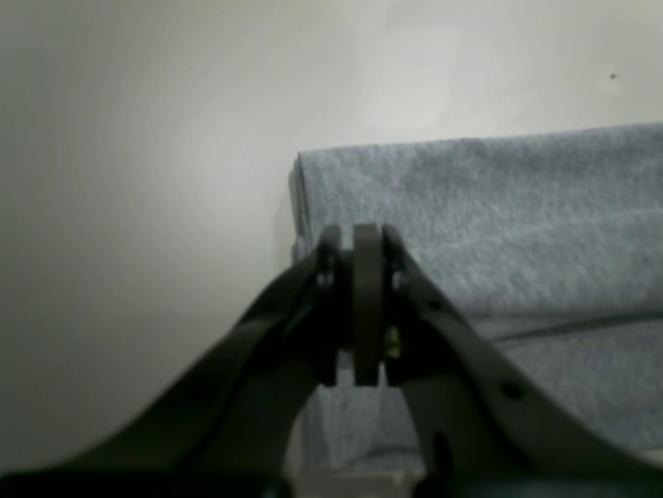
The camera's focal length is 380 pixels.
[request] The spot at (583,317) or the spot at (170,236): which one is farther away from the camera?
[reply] the spot at (170,236)
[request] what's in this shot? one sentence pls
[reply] A dark gripper reaches over a folded piece of grey fabric lying on a plain, light-coloured surface.
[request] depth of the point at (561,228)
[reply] about 7.4 in
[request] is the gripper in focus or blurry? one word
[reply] Blurry
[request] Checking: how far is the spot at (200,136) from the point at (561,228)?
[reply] about 7.9 in
